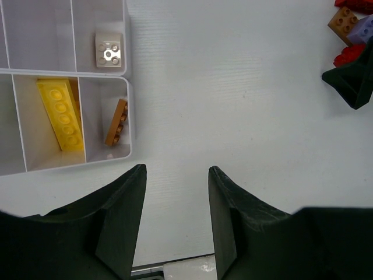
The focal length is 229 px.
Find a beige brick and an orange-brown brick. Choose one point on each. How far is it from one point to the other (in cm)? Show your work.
Beige brick: pixel (109, 51), depth ≈ 29.1 cm
Orange-brown brick: pixel (116, 122), depth ≈ 29.6 cm
Offset in the image plane ≈ 9.1 cm
Depth offset = 29.6 - 29.1 = 0.5 cm
Straight-line distance = √(offset in the image plane² + depth offset²) = √(9.1² + 0.5²) = 9.1 cm
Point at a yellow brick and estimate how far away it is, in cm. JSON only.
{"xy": [59, 114], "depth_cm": 26.7}
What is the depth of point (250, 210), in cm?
7.7
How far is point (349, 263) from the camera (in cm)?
2.9
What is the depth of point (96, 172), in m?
0.341
